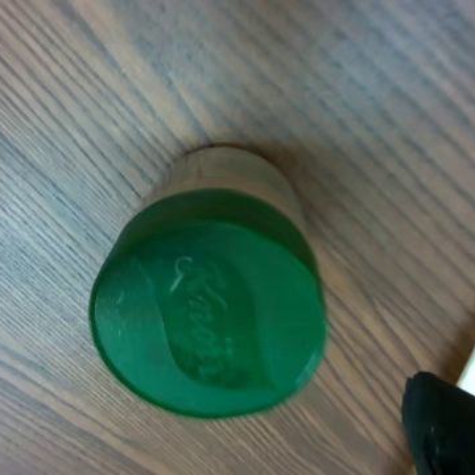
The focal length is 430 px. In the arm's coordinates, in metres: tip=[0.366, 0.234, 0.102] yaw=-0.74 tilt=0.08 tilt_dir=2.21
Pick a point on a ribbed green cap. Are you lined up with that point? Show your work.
Ribbed green cap: at (209, 309)
Where the gripper would land: (207, 334)
Error right in the picture ~ 0.001 m
Error up in the picture ~ 0.008 m
Picture right, in the arm's axes = (cos(yaw), sin(yaw)) = (cos(-0.74), sin(-0.74)) = (0.738, -0.674)
Picture up, in the arm's axes = (-sin(yaw), cos(yaw)) = (0.674, 0.738)
Move = error right * picture right + error up * picture up = 0.001 * (0.738, -0.674) + 0.008 * (0.674, 0.738) = (0.006, 0.005) m
Target = tip + move = (0.366, 0.234) + (0.006, 0.005) = (0.372, 0.239) m
Distance to move = sqrt(0.006**2 + 0.005**2) = 0.008 m
Lined up (within 0.02 m)? 0.008 < 0.02, so yes
